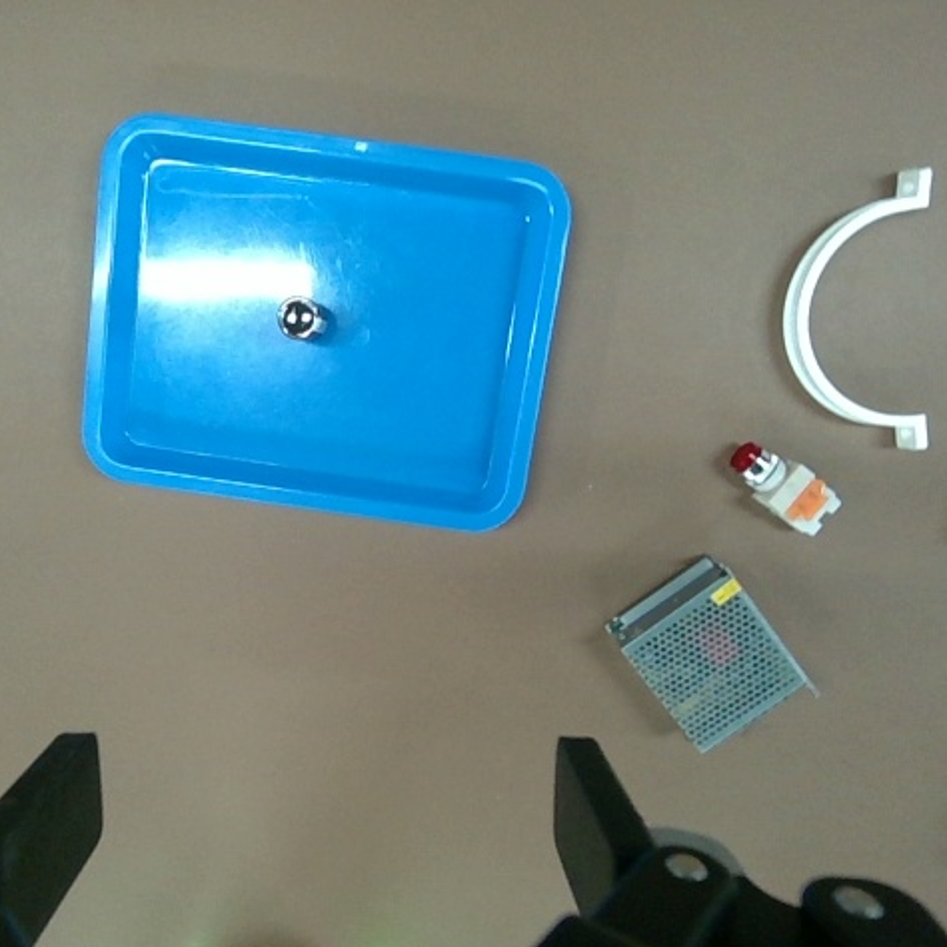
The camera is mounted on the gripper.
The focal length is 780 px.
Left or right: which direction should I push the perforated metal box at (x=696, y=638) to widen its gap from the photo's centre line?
Right.
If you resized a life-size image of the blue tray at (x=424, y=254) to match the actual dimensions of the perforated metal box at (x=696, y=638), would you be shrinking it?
Yes.
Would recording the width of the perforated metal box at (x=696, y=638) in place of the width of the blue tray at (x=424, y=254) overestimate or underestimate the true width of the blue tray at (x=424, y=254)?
Underestimate.
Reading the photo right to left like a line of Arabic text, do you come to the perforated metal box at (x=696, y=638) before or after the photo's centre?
Before.
